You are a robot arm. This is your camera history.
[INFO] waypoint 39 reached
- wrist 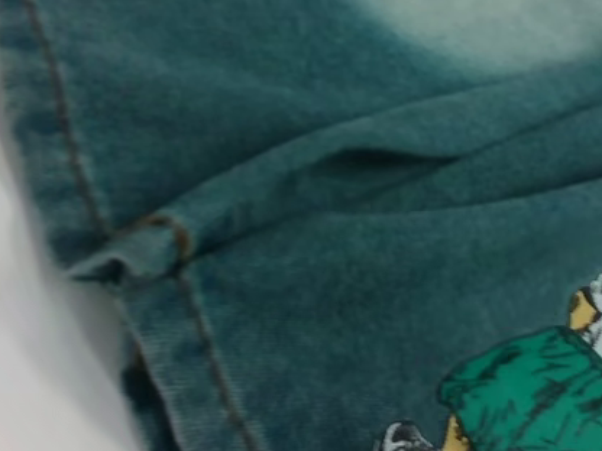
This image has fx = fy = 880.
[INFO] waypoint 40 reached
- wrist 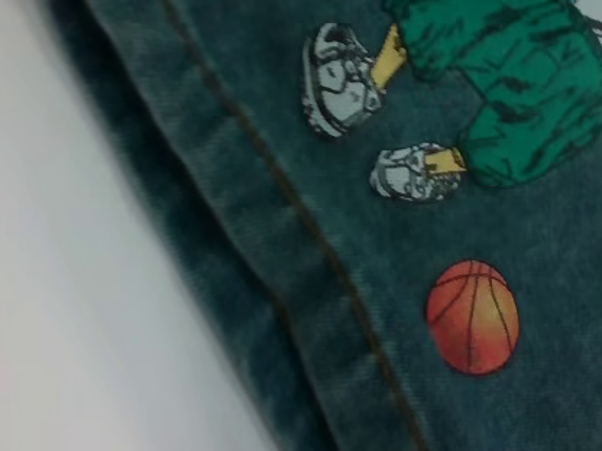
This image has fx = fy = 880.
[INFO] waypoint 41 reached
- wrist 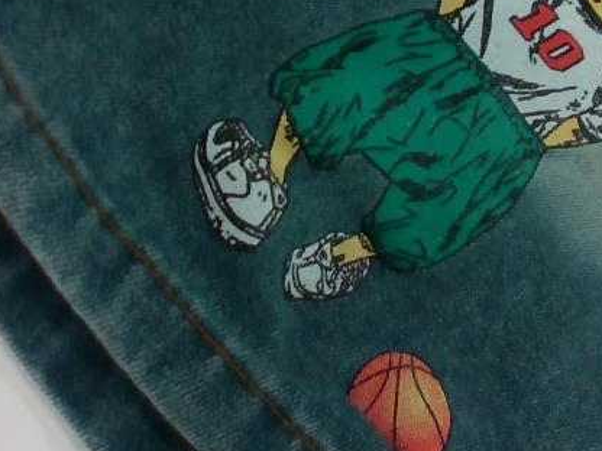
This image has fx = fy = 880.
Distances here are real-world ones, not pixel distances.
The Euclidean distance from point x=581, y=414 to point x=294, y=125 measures 11 centimeters.
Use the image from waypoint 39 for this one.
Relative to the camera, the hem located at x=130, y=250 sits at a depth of 20 centimeters.
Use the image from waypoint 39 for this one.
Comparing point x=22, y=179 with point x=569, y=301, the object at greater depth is point x=569, y=301.
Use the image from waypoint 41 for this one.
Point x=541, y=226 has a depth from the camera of 23 centimeters.
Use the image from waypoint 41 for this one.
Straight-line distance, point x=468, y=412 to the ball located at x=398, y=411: 2 centimeters.
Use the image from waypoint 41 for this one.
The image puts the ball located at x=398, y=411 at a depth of 20 centimeters.
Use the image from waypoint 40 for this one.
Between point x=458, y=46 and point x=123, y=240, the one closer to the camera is point x=123, y=240.
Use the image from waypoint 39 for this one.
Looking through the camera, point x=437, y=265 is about 25 centimeters away.
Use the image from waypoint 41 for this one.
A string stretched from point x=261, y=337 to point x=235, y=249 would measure 2 centimeters.
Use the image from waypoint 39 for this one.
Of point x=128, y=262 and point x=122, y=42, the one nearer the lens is point x=128, y=262.
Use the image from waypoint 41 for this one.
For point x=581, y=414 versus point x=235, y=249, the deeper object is point x=581, y=414.
